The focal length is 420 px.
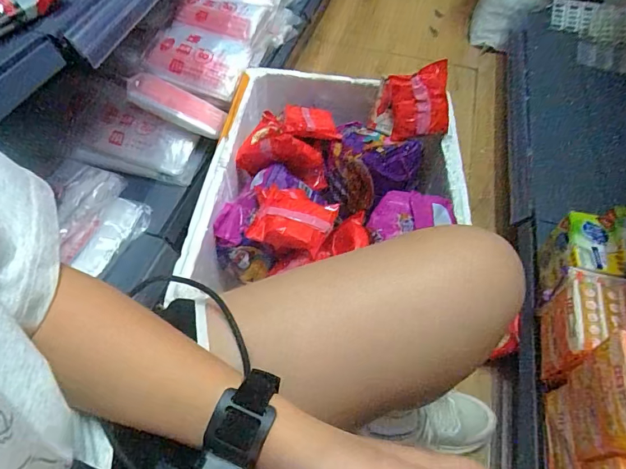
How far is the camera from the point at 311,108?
88.9cm

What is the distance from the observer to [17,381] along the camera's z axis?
0.224 metres

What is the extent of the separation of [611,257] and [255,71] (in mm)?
751

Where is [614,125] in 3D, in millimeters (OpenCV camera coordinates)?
(697, -251, 980)

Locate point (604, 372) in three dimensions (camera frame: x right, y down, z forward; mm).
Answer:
(342, 162, 497)

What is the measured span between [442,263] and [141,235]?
588 millimetres

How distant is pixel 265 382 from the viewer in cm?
28.1

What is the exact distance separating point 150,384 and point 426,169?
2.099ft

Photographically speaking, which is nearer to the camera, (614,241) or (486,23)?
(614,241)

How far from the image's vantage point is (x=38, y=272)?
10.82 inches

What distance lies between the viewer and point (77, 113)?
822mm

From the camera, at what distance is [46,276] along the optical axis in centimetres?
27.8

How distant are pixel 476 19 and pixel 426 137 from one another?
3.416 feet

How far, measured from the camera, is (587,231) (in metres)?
0.672

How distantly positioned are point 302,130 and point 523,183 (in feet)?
2.001

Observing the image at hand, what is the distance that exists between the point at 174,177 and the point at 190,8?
0.417 metres

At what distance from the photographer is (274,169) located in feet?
2.560

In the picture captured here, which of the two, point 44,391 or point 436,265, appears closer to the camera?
point 44,391

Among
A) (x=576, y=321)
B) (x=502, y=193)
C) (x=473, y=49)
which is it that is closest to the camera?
(x=576, y=321)

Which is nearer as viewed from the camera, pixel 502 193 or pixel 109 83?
pixel 109 83

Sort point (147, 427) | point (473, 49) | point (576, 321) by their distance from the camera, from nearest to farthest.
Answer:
point (147, 427) < point (576, 321) < point (473, 49)

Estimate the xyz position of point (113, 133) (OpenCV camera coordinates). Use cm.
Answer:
(-38.6, -19.6, 82.0)

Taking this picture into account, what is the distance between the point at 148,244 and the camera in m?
0.761
